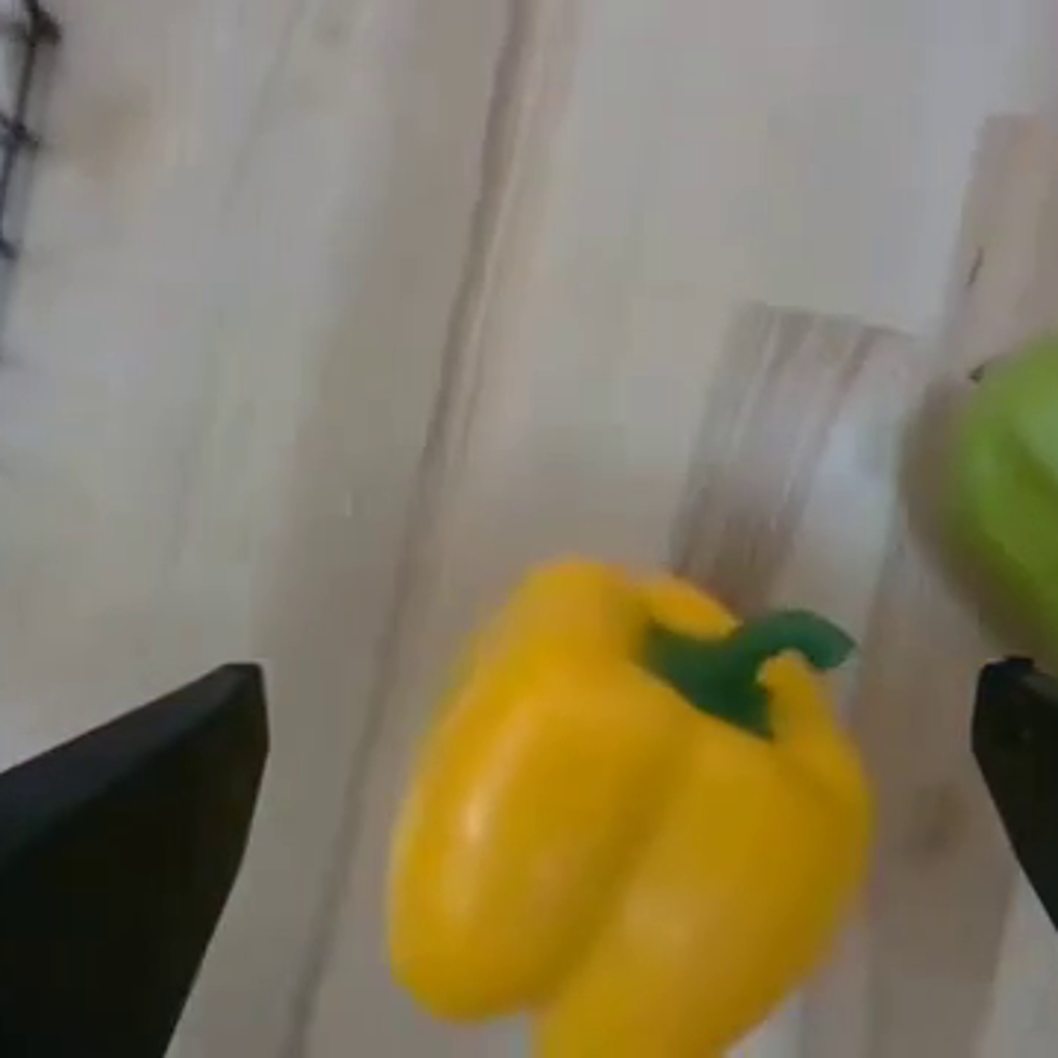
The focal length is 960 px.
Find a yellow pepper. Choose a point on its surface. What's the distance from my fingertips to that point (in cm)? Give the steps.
Where the fingertips would meet: at (628, 704), depth: about 11.0 cm
Yellow pepper: at (633, 827), depth: about 14.0 cm
Forward = object depth - fingertip depth = 14.0 - 11.0 = 3.0 cm
Right of the fingertips: about 0.4 cm
Down from the fingertips: about 2.3 cm
Straight-line distance = sqrt(forward^2 + right^2 + down^2) = sqrt(3.0^2 + 0.4^2 + 2.3^2) = 3.8 cm
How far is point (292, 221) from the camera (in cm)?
21.1
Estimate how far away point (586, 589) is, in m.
0.164
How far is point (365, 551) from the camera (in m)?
0.211
